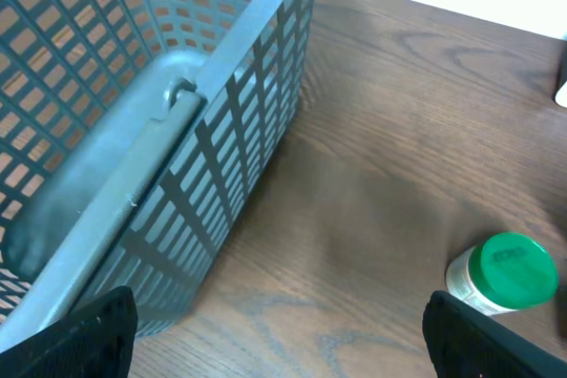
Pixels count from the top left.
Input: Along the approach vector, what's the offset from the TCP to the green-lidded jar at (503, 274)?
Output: 16 cm
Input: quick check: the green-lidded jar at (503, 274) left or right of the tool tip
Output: right
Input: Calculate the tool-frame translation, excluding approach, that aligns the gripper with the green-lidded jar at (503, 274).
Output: right by 20 cm, then down by 13 cm
